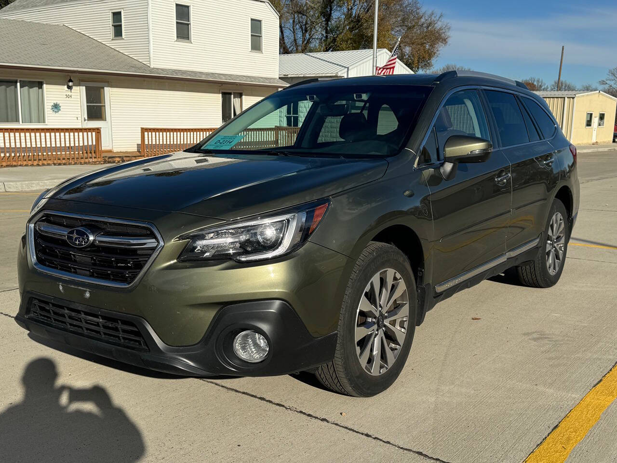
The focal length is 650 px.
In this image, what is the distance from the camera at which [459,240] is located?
4297mm

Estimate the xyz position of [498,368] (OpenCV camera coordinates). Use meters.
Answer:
(1.21, 0.87, 4.14)

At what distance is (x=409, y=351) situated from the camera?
392 centimetres

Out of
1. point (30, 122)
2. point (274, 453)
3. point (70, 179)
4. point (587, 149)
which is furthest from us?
point (587, 149)

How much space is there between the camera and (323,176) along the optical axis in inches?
139

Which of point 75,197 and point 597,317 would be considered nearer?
point 75,197

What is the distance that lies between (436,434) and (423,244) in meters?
1.15

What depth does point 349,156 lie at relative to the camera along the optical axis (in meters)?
4.09

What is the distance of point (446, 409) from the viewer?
3555 mm

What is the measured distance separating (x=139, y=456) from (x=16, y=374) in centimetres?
134

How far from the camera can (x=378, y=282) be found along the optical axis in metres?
3.56

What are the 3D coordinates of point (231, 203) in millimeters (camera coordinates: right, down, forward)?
(-378, -135, 3189)

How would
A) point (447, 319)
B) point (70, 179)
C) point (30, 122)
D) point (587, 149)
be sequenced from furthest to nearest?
point (587, 149) > point (30, 122) > point (447, 319) > point (70, 179)

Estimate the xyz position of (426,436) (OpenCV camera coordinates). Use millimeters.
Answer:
(590, 1020, 3252)

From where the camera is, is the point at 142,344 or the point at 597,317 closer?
the point at 142,344

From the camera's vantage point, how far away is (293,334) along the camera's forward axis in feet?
10.2

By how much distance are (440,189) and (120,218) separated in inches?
77.4

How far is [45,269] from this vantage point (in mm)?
3445

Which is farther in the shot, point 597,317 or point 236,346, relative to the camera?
point 597,317

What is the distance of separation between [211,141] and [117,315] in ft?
7.25

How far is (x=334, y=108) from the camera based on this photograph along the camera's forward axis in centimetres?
472

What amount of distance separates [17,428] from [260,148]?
232 centimetres

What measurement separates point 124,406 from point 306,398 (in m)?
1.00
